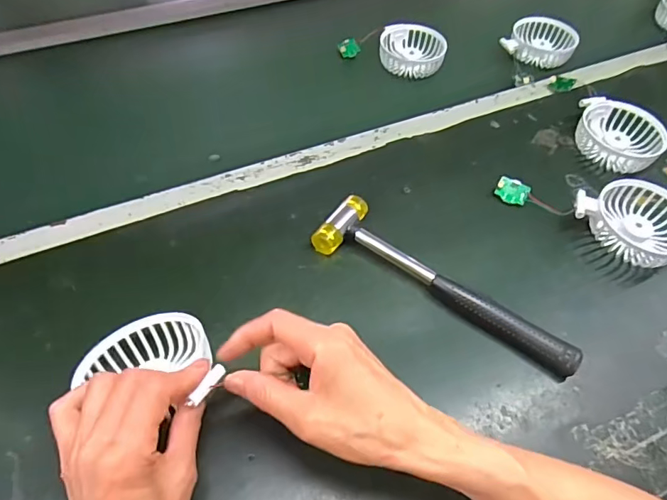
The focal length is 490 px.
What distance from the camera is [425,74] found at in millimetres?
660

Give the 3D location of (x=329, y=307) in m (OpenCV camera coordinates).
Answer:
(-0.003, 0.049, 0.413)

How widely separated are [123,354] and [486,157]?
405 mm

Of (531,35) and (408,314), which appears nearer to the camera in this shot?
(408,314)

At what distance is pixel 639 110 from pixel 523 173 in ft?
0.536

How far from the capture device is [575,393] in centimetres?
38.6

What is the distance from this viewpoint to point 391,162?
0.509 meters

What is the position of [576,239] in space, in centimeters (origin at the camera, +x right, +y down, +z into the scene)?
(23.7, -1.0, 47.4)

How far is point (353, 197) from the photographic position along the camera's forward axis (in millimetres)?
457

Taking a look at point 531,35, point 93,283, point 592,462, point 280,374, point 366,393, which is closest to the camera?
point 366,393

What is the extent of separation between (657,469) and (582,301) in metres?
0.140

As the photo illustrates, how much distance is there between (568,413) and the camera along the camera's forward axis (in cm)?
37.5

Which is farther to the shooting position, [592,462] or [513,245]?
[513,245]

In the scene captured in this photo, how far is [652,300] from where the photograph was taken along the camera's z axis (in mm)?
443

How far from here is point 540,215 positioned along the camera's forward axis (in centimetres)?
48.3

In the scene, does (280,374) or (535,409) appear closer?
(280,374)

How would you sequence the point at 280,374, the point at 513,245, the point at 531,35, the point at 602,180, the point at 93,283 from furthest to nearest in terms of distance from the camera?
the point at 531,35 > the point at 602,180 > the point at 513,245 > the point at 93,283 > the point at 280,374

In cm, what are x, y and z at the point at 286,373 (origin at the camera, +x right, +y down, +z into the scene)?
(-3.0, 7.9, 31.2)

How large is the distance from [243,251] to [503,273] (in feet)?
0.784

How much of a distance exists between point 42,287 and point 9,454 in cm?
13.0

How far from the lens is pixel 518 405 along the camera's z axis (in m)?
0.375

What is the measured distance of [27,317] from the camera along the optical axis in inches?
15.23

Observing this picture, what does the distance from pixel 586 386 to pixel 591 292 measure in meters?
0.092
